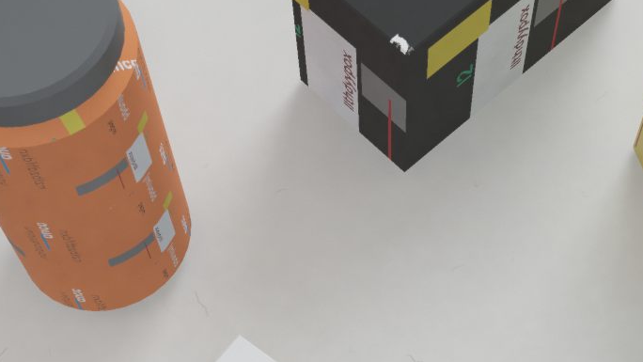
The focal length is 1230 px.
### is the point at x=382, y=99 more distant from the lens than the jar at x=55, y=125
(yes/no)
yes

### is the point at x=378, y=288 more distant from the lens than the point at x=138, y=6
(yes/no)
no

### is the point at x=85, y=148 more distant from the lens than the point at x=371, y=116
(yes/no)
no

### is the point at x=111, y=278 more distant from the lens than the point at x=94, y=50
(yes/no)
yes

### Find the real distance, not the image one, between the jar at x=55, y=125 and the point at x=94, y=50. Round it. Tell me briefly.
distance from the jar at x=55, y=125 to the point at x=94, y=50 is roughly 1 in

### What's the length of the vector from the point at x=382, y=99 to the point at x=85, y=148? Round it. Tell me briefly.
The straight-line distance between the point at x=382, y=99 and the point at x=85, y=148 is 5 in.

